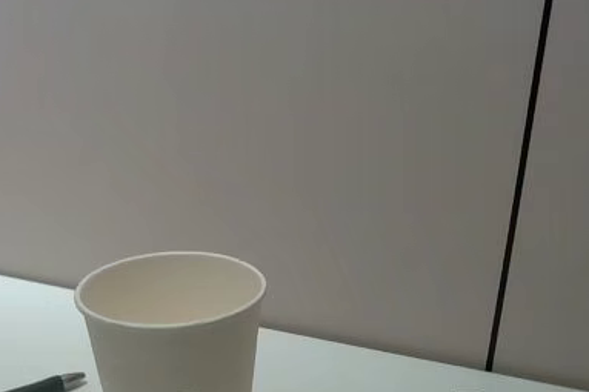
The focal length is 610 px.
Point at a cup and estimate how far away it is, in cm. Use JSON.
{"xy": [173, 380], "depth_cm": 26.2}
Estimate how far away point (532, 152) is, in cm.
37.1
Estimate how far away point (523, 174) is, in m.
0.379
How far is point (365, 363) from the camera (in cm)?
44.3
